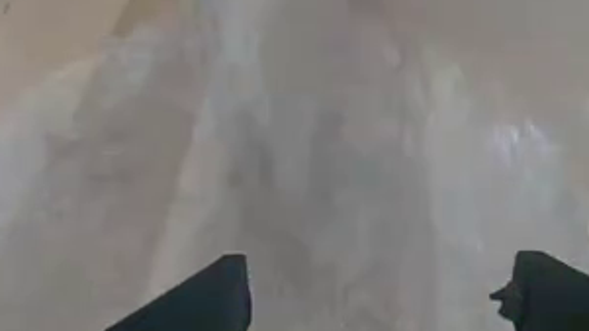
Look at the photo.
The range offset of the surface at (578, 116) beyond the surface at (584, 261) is 4.9 centimetres.
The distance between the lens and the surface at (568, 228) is 22.1 centimetres.
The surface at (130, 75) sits 25.3 centimetres from the camera.
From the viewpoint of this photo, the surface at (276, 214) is 21.5 centimetres away.
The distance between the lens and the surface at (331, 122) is 24.5 centimetres.
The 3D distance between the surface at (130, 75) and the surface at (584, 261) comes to 18.2 centimetres.
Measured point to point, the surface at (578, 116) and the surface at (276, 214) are 13.8 centimetres apart.
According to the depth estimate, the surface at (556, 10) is 31.1 centimetres from the camera.
